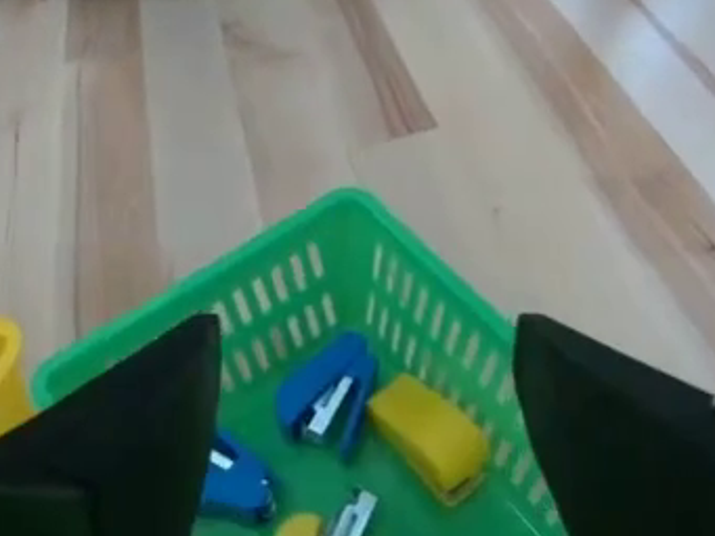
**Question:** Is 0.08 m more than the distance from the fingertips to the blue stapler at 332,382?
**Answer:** No

